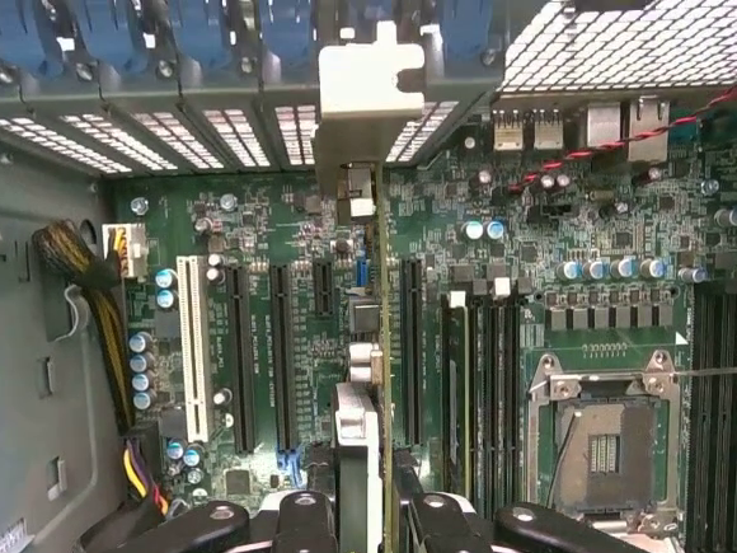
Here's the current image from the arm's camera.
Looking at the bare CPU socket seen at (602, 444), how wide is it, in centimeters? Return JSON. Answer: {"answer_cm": 7.7}
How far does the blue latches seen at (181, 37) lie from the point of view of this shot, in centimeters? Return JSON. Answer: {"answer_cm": 11.2}
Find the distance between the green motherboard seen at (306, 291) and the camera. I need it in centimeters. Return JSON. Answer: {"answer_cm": 23.9}
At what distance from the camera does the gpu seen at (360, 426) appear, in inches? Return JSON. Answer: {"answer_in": 5.4}
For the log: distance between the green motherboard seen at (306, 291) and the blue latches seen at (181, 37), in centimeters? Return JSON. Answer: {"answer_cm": 14.0}
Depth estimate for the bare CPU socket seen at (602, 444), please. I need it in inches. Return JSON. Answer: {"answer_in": 9.7}
